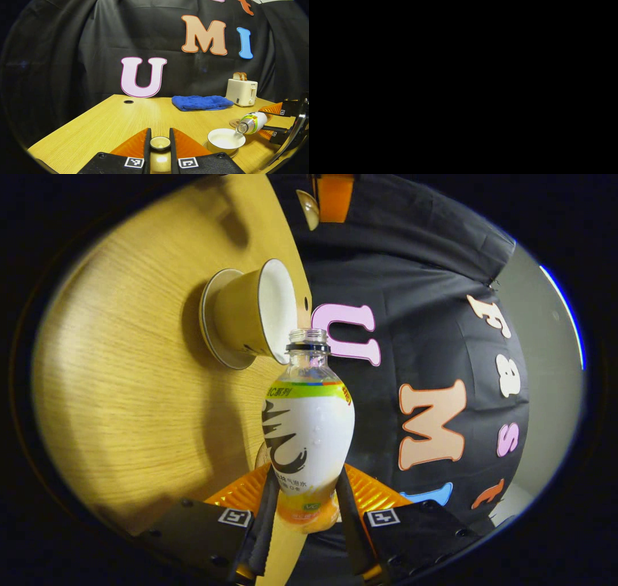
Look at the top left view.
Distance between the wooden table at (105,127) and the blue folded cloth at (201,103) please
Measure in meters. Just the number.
0.465

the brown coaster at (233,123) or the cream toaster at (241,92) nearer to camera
brown coaster

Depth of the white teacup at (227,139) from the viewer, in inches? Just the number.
6.9

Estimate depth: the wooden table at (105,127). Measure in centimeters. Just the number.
30.2

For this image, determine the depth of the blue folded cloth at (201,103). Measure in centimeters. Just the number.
53.9

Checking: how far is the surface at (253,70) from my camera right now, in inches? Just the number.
27.1

